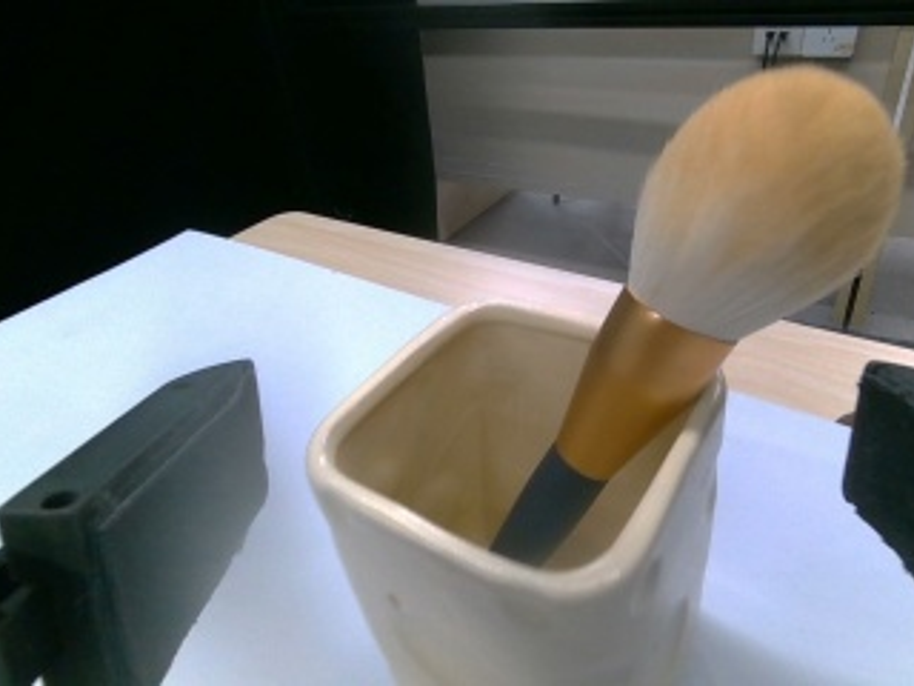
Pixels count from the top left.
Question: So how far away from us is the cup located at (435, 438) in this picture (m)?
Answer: 0.186 m.

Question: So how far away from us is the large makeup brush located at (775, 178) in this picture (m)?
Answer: 0.109 m.

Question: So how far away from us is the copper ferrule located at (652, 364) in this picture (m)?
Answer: 0.135 m.

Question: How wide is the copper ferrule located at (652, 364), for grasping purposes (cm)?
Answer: 2.3 cm.

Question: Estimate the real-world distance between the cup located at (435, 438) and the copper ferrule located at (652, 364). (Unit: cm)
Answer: 7.7 cm.

